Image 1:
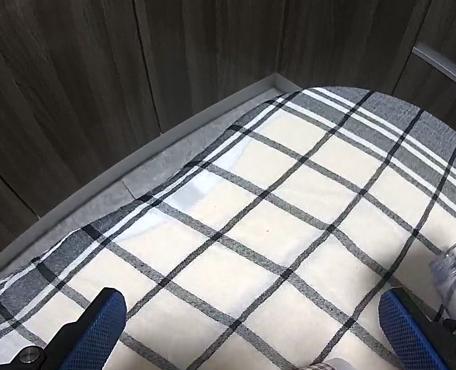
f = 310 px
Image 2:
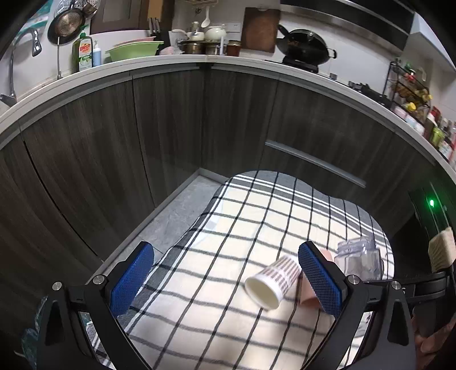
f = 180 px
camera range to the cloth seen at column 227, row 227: 0.383 m
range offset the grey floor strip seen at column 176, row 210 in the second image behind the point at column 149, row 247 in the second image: 0.920 m
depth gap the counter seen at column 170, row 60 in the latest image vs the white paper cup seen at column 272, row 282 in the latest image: 0.271 m
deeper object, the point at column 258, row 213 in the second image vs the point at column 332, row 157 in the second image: the point at column 332, row 157 in the second image
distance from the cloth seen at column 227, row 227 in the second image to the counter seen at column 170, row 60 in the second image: 0.634 m
